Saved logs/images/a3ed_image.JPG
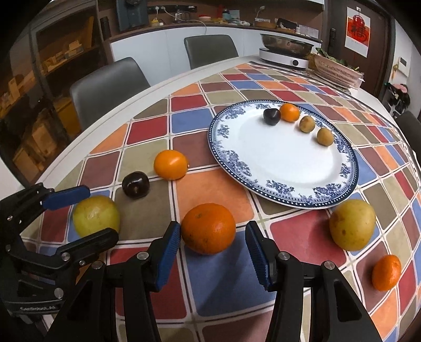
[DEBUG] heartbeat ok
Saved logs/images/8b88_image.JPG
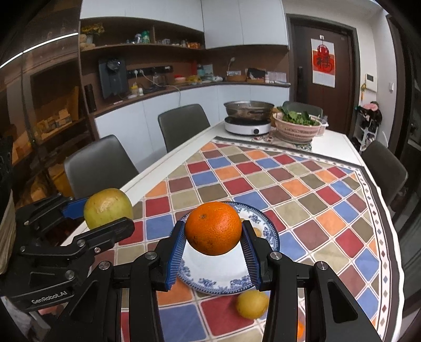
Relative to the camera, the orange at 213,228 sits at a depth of 96 mm.
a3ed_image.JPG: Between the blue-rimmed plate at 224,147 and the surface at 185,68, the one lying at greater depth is the surface at 185,68.
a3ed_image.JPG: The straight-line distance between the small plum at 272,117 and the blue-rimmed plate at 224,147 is 98 mm.
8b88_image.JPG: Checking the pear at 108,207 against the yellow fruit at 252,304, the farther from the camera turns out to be the yellow fruit.
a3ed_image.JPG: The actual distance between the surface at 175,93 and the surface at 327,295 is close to 406 mm.
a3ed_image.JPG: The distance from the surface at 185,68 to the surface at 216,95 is 969 mm.
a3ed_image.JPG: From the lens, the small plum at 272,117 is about 216 mm away.
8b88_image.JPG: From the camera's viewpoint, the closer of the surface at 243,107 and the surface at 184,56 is the surface at 243,107.
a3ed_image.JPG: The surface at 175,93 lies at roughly 330 mm from the camera.
